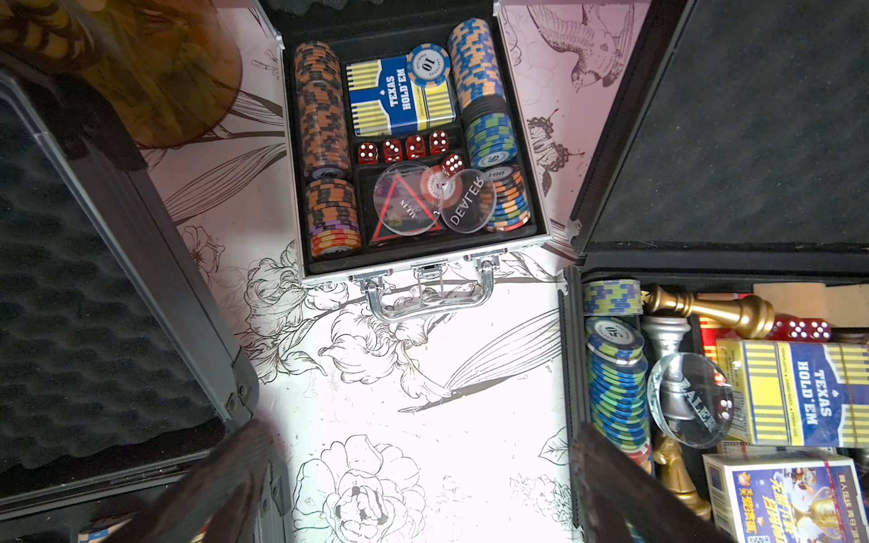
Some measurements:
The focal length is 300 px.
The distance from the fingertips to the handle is 0.163m.
